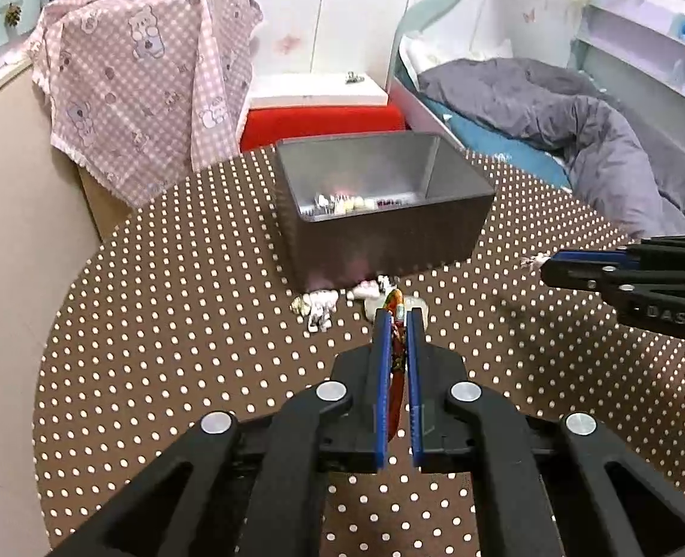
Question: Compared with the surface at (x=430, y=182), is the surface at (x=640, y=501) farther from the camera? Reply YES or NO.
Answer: NO.

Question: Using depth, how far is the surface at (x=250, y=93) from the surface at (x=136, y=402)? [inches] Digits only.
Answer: 52.7

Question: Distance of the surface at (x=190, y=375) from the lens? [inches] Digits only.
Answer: 7.9

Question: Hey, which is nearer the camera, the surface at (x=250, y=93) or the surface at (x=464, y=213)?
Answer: surface at (x=464, y=213)

